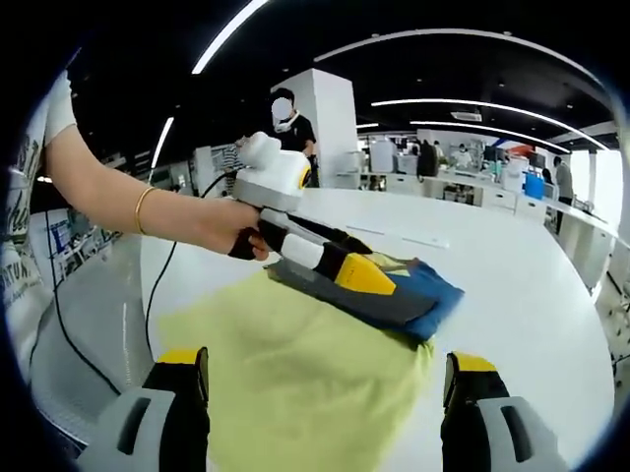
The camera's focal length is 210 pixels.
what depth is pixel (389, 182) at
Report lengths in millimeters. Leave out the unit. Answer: 2264
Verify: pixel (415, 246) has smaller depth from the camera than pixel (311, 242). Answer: No
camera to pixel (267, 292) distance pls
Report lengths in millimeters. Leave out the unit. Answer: 341
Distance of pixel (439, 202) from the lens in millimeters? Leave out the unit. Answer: 872
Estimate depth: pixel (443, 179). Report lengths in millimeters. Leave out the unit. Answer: 1976
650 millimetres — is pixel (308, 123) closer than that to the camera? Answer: No
